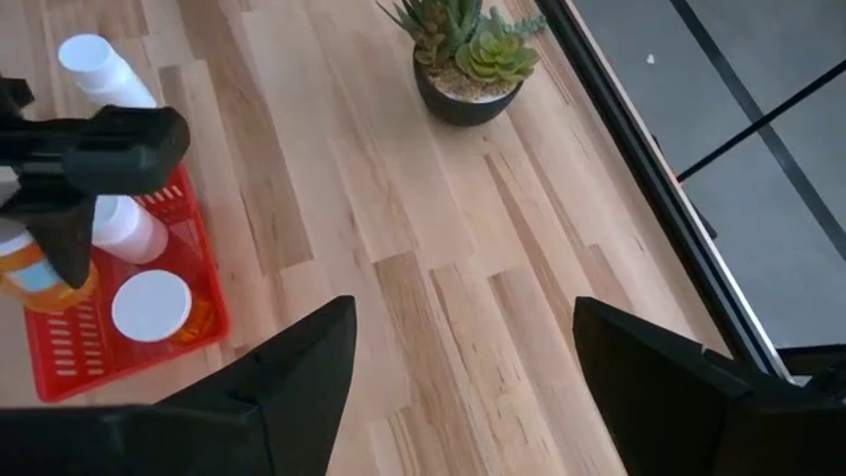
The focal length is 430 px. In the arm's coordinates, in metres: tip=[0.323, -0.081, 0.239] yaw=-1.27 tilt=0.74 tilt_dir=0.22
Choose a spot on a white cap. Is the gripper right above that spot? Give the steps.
White cap: at (151, 304)
Where the gripper would land: (418, 379)
Offset right in the picture ~ -0.175 m
Offset up in the picture ~ 0.037 m
Picture right, in the arm's axes = (cos(yaw), sin(yaw)) = (cos(-1.27), sin(-1.27)) = (0.296, -0.955)
Picture up, in the arm's axes = (-sin(yaw), cos(yaw)) = (0.955, 0.296)
Move = offset right * picture right + offset up * picture up = -0.175 * (0.296, -0.955) + 0.037 * (0.955, 0.296) = (-0.016, 0.178) m
New position = tip + move = (0.323, -0.081) + (-0.016, 0.178) = (0.307, 0.097) m
Distance to move = sqrt((-0.016)**2 + 0.178**2) = 0.179 m
Lined up (within 0.02 m)? 0.179 >= 0.02, so no
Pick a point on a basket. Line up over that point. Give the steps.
Basket: at (83, 355)
Where the gripper would land: (418, 379)
Offset right in the picture ~ -0.235 m
Offset up in the picture ~ 0.010 m
Picture right, in the arm's axes = (cos(yaw), sin(yaw)) = (cos(-1.27), sin(-1.27)) = (0.296, -0.955)
Picture up, in the arm's axes = (-sin(yaw), cos(yaw)) = (0.955, 0.296)
Move = offset right * picture right + offset up * picture up = -0.235 * (0.296, -0.955) + 0.010 * (0.955, 0.296) = (-0.060, 0.227) m
New position = tip + move = (0.323, -0.081) + (-0.060, 0.227) = (0.263, 0.146) m
Distance to move = sqrt((-0.060)**2 + 0.227**2) = 0.235 m
Lined up already (within 0.02 m)? 0.235 >= 0.02, so no
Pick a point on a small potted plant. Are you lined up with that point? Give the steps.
Small potted plant: at (473, 57)
Where the gripper would land: (418, 379)
Offset right in the picture ~ 0.037 m
Offset up in the picture ~ 0.252 m
Picture right, in the arm's axes = (cos(yaw), sin(yaw)) = (cos(-1.27), sin(-1.27)) = (0.296, -0.955)
Picture up, in the arm's axes = (-sin(yaw), cos(yaw)) = (0.955, 0.296)
Move = offset right * picture right + offset up * picture up = 0.037 * (0.296, -0.955) + 0.252 * (0.955, 0.296) = (0.252, 0.039) m
New position = tip + move = (0.323, -0.081) + (0.252, 0.039) = (0.575, -0.042) m
Distance to move = sqrt(0.252**2 + 0.039**2) = 0.255 m
Lined up (within 0.02 m)? 0.255 >= 0.02, so no
